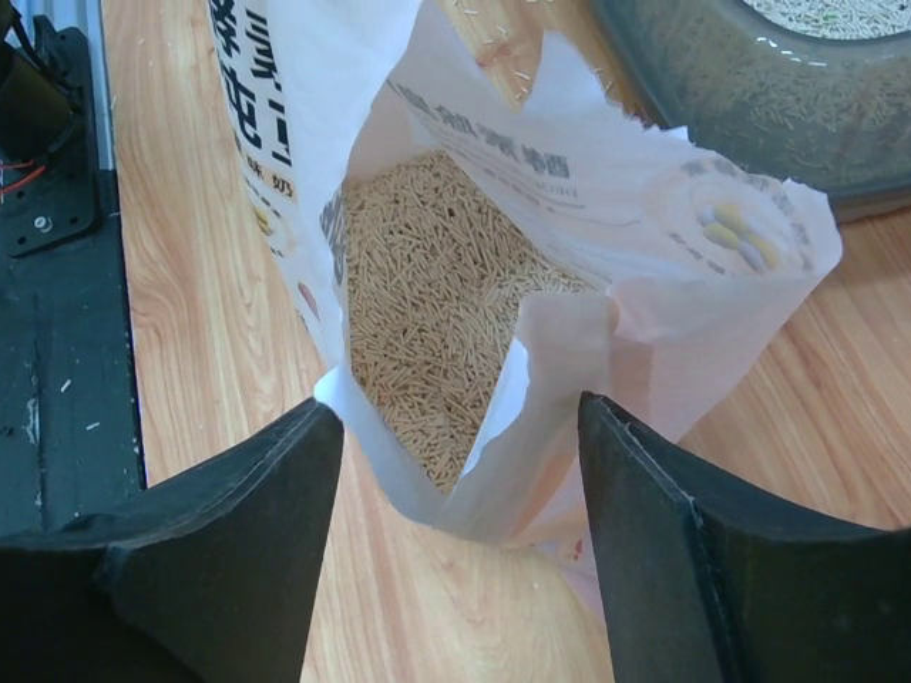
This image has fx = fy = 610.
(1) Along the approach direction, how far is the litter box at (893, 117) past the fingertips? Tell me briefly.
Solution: Roughly 140 millimetres ahead of the tips.
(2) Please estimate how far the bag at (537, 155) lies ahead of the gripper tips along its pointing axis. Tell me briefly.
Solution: Estimated 39 millimetres.
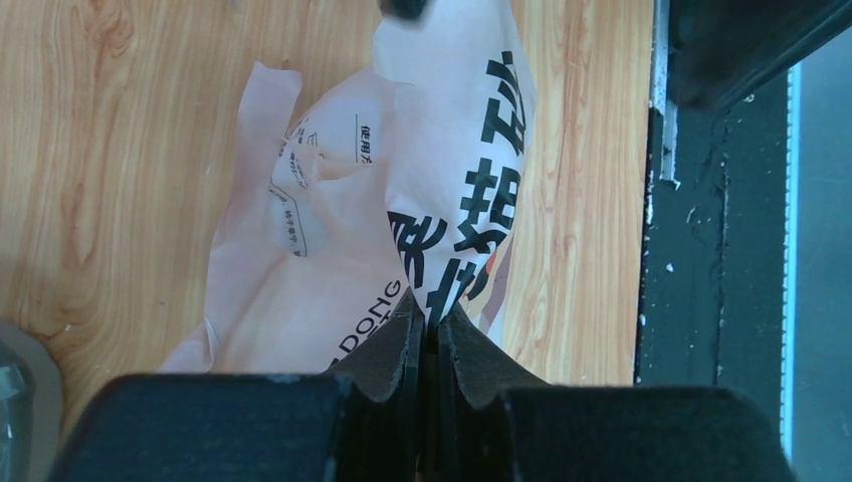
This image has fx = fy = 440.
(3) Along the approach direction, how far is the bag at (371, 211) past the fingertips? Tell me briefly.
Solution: Roughly 30 millimetres ahead of the tips.
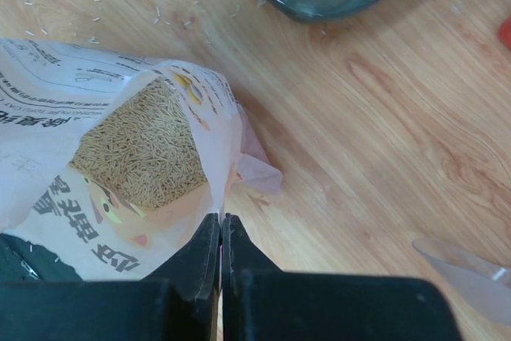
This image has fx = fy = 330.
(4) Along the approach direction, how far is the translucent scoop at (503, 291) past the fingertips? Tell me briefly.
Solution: Roughly 38 millimetres ahead of the tips.
